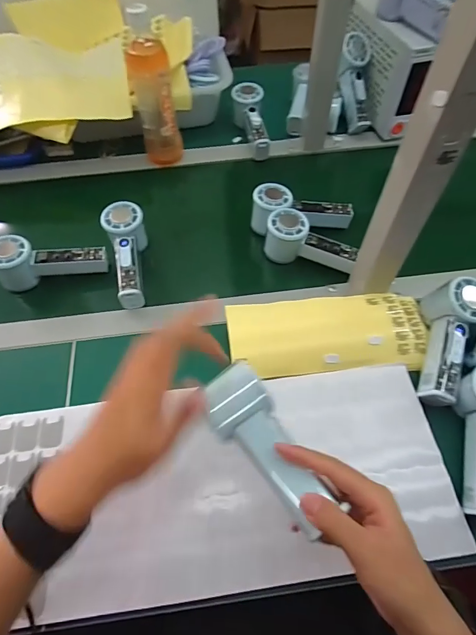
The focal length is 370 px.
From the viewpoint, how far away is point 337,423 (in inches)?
16.11

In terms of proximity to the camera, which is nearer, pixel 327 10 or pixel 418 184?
pixel 418 184

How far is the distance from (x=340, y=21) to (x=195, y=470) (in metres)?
0.619

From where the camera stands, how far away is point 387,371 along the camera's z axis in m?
0.433

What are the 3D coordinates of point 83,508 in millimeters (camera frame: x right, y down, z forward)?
(-107, 133, 257)

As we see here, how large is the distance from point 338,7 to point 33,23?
0.548 meters

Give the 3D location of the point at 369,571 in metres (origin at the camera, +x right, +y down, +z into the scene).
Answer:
(0.088, 0.172, 0.249)

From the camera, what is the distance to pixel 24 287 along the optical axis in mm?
528

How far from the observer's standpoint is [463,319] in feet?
1.421

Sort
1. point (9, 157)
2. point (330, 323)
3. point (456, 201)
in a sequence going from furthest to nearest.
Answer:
point (456, 201) > point (9, 157) > point (330, 323)

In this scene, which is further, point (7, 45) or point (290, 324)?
point (7, 45)

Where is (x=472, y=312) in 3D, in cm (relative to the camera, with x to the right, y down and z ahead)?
(27.0, -0.6, 43.3)

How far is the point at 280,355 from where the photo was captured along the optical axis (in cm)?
44.1

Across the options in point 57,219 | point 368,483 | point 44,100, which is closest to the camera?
point 368,483

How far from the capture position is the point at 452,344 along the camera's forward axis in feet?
1.389

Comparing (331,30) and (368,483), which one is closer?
(368,483)

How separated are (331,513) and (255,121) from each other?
0.628 metres

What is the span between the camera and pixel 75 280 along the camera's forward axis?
55.5 centimetres

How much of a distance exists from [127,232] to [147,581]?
0.411m

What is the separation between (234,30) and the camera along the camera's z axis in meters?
2.187

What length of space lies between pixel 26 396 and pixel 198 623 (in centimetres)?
39.5

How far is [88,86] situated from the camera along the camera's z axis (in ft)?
1.950

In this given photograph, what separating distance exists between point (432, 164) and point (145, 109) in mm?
447
